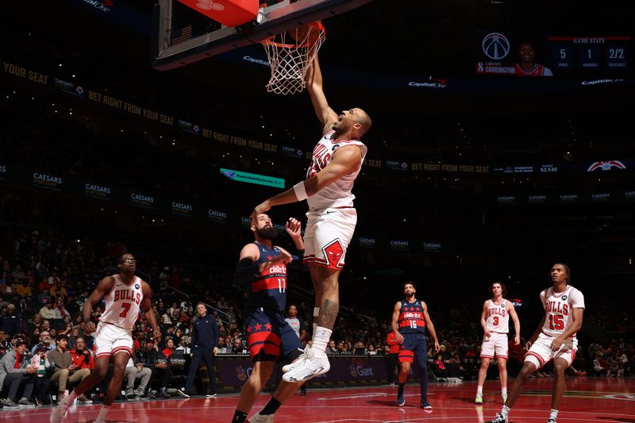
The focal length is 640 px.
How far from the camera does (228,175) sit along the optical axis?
34.1 m

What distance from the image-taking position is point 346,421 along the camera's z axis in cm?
905

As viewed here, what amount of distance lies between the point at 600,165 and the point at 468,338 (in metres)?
15.8

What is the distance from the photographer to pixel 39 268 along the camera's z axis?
20656mm

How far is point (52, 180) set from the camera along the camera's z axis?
80.1 ft

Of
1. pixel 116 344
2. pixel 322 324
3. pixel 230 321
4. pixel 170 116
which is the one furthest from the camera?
pixel 170 116

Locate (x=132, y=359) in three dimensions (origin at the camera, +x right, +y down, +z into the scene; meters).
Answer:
(-3.85, 3.07, 13.29)

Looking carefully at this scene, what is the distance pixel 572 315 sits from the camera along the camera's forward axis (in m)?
8.53

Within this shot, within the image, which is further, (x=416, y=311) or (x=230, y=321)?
(x=230, y=321)

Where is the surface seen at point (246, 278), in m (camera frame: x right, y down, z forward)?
(-0.68, 0.65, 6.13)

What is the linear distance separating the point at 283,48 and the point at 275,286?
9.53ft

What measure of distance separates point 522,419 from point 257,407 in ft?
14.8

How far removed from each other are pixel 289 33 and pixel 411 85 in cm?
3050

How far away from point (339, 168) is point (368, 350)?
18.9 meters

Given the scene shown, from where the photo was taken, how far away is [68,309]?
19.1 meters

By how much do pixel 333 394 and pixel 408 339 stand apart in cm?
359

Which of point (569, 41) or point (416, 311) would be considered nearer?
point (416, 311)

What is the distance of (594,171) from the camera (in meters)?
38.6

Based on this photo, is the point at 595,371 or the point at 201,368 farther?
the point at 595,371

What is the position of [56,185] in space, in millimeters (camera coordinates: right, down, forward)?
(-10018, -1006, 24562)

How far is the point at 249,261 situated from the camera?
631 centimetres

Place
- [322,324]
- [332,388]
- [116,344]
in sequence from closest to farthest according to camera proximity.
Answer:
[322,324] → [116,344] → [332,388]

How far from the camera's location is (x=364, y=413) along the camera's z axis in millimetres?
10531
